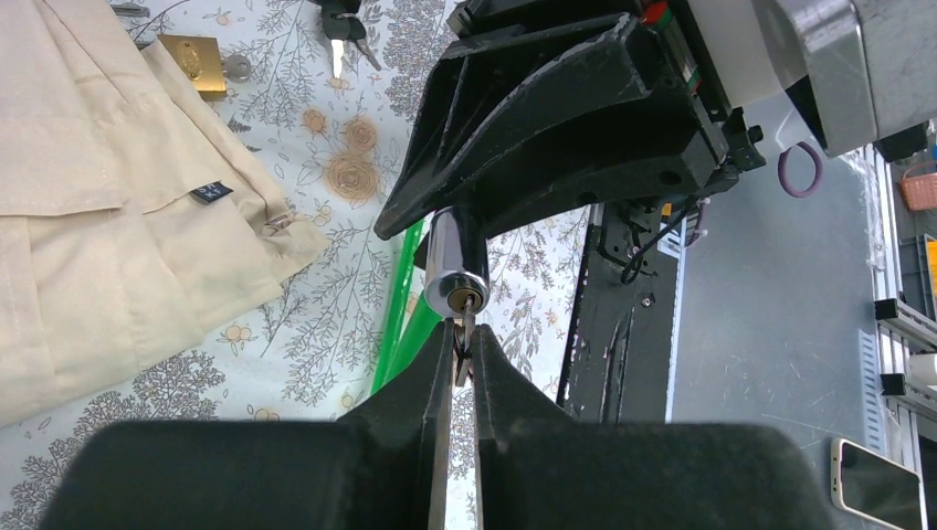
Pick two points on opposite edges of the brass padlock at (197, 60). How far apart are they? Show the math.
Physical span ~ 3.4 cm
Opposite edges: (183, 72), (218, 46)
Span in pixels = sqrt((218 - 183)**2 + (72 - 46)**2) = 44 px
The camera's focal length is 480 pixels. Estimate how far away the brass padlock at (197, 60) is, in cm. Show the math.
Distance from the camera = focal length * physical span / span in pixels = 480 * 3.4 / 44 = 37.1 cm
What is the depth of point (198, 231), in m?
0.294
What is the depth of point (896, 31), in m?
0.089
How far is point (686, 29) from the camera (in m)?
0.140
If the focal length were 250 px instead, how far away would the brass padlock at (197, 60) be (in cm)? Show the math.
Distance from the camera = focal length * physical span / span in pixels = 250 * 3.4 / 44 = 19.3 cm
